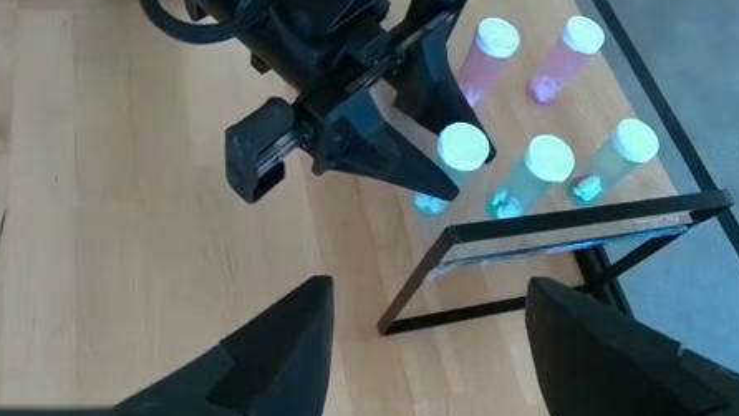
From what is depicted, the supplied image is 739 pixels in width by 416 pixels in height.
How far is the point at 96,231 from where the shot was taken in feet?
1.411

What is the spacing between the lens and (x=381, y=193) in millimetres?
503

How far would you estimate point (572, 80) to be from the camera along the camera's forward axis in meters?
0.379

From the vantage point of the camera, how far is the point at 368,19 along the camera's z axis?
291mm

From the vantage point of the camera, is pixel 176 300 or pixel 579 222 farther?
pixel 176 300

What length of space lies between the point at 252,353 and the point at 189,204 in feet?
1.342

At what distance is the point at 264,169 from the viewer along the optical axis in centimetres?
27.2

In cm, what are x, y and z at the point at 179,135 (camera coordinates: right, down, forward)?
(-17.1, -6.6, 48.6)

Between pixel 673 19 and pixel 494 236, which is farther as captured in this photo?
pixel 673 19

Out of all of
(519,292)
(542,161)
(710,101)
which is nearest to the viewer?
(542,161)

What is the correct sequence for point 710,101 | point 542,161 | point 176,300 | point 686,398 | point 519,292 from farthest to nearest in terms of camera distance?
point 710,101 > point 519,292 > point 176,300 > point 542,161 > point 686,398

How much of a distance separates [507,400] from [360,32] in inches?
12.38

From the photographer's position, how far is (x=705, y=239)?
1664 mm

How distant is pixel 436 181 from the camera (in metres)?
0.287

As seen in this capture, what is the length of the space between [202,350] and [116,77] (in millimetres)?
272

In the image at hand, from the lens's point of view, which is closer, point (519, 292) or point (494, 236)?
point (494, 236)

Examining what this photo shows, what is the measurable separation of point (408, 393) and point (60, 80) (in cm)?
41.1

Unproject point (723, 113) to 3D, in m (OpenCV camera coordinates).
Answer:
(1.317, -0.352, 1.966)

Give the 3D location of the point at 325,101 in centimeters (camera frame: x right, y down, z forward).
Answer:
(-2.2, -5.4, 27.3)

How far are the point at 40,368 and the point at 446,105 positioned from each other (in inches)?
13.07

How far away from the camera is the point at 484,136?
0.288 meters

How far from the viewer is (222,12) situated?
30.6 cm

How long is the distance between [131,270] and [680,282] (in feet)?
5.266
